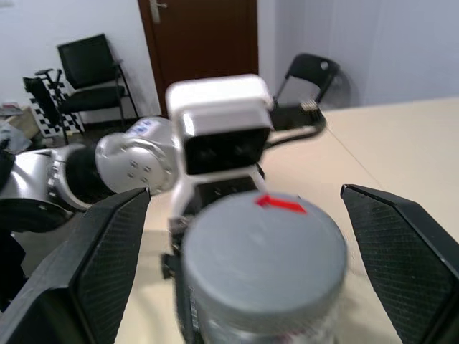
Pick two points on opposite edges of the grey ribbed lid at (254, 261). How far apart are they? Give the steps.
Actual span ≈ 4.4 cm
Endpoints: (183, 254), (344, 270)
Apparent span = √((344 - 183)² + (270 - 254)²) = 162 px
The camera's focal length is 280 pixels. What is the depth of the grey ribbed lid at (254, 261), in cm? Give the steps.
Distance from the camera = focal length · actual span / apparent span = 280 · 4.4 / 162 = 7.6 cm
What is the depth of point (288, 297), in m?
0.067
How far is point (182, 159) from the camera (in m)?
0.147
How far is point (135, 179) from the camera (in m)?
0.235
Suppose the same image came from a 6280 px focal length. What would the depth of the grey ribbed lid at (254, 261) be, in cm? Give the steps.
Distance from the camera = focal length · actual span / apparent span = 6280 · 4.4 / 162 = 170.6 cm
